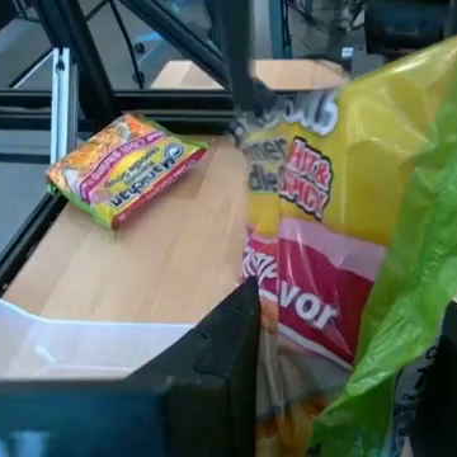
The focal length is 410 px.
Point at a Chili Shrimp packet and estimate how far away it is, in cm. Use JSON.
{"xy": [133, 159], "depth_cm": 41.9}
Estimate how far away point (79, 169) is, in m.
0.405
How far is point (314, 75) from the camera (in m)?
0.555
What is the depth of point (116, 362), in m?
0.307
